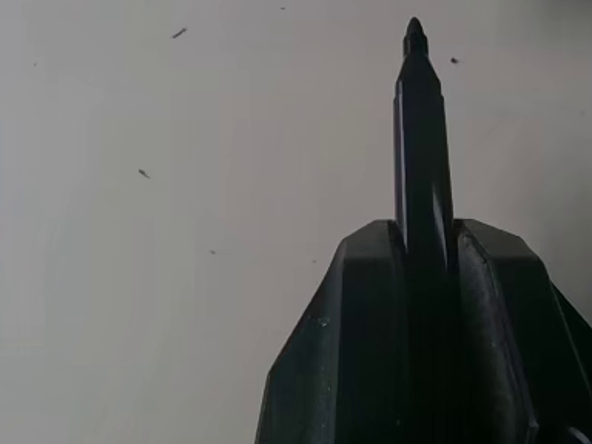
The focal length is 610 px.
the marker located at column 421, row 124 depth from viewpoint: 10.1 cm
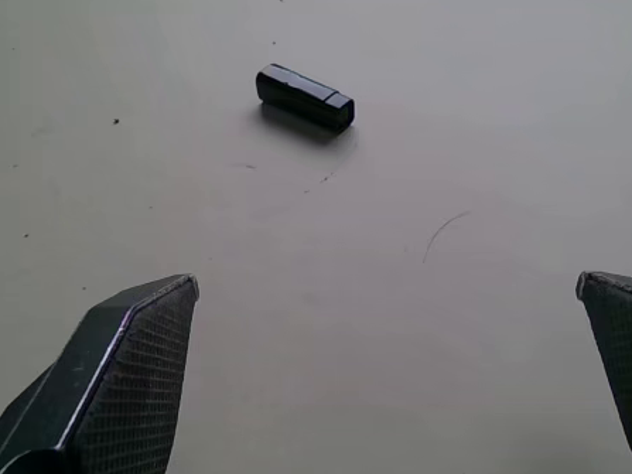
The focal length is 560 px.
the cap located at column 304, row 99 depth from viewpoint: 17.1 cm
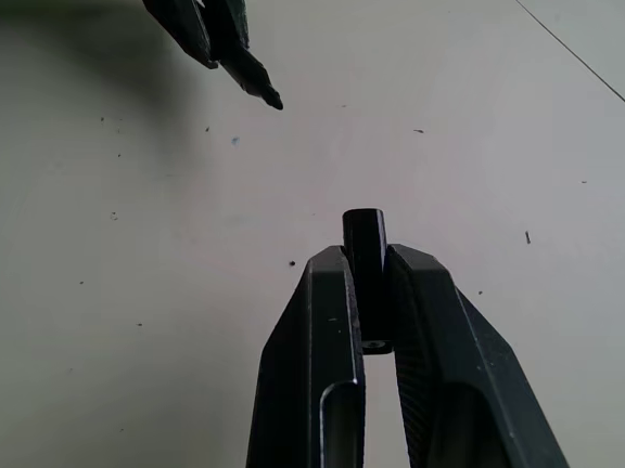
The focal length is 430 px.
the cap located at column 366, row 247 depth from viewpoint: 9.5 cm
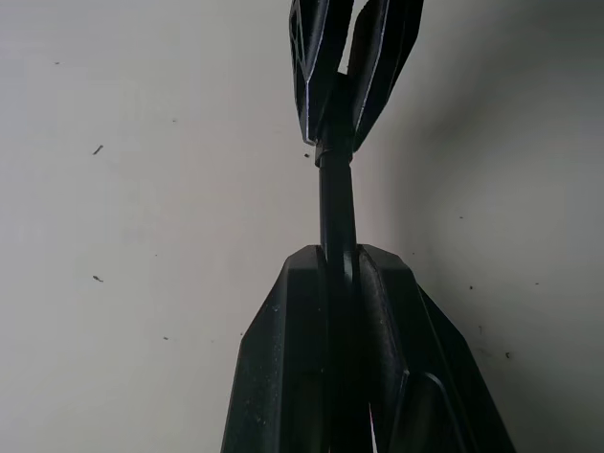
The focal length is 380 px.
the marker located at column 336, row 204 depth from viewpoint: 10.0 cm
